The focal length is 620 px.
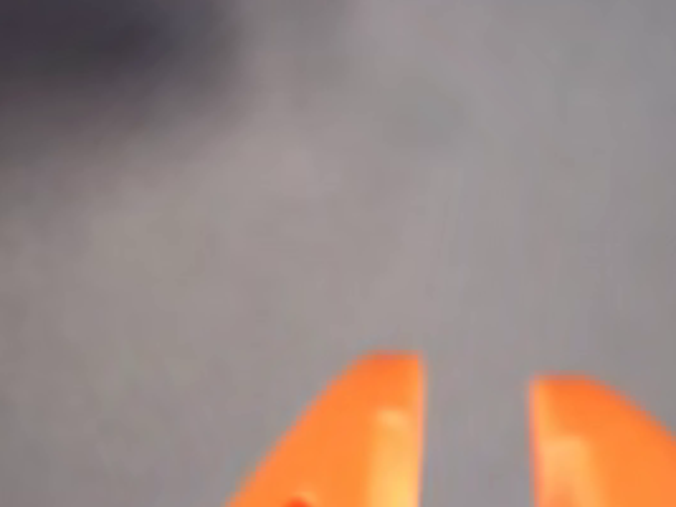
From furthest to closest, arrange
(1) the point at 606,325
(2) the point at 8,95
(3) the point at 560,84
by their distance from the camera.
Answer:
(1) the point at 606,325 → (3) the point at 560,84 → (2) the point at 8,95

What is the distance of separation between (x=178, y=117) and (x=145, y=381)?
7.1cm

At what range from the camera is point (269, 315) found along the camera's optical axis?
172mm

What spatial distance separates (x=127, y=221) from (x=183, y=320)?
0.105 feet

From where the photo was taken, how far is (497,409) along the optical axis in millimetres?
238

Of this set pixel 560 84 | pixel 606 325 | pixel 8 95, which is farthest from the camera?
pixel 606 325

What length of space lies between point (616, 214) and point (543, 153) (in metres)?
0.05

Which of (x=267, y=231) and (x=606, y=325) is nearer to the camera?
(x=267, y=231)

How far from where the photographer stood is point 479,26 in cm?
14.4

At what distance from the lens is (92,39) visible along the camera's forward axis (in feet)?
0.38

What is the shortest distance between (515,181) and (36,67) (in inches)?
4.92

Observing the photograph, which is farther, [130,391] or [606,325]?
[606,325]

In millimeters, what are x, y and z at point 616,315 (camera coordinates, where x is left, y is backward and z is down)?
(-106, -237, 23)

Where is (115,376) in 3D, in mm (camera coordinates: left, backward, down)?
(53, -165, 28)

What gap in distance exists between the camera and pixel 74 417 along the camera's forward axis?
0.17 metres

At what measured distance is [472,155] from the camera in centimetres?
16.7

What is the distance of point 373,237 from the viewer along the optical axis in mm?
171

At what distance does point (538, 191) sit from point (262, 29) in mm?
101

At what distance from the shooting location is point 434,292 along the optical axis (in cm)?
19.2

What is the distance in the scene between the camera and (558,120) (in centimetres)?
17.1

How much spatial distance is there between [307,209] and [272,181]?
0.043 feet

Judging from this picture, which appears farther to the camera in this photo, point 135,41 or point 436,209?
point 436,209

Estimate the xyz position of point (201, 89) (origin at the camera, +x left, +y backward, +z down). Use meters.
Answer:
(0.029, -0.130, -0.034)
